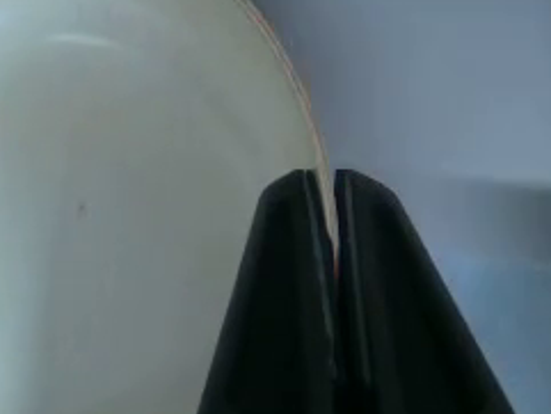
Query: Okay, how far behind point column 453, row 131 does point column 533, row 218 sit?
Result: 0.258 meters
Query: Okay, how far behind point column 412, row 142 does point column 490, row 236 sit?
Result: 0.259 meters
Query: What is the depth value of point column 382, row 133?
Result: 0.535 meters
Query: Kindly provide the distance between point column 490, row 236 and point column 453, row 131.
Result: 0.295 meters
